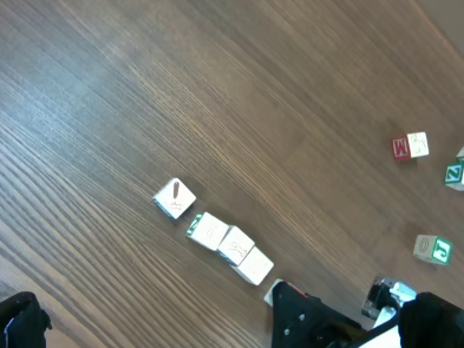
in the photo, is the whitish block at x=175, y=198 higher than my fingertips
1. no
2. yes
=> 2
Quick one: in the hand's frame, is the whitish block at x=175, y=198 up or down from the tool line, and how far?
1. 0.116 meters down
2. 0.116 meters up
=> 1
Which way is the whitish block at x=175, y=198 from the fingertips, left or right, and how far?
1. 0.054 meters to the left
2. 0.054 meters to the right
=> 1
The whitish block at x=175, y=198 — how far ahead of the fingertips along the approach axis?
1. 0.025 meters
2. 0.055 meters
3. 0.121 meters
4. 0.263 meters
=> 4
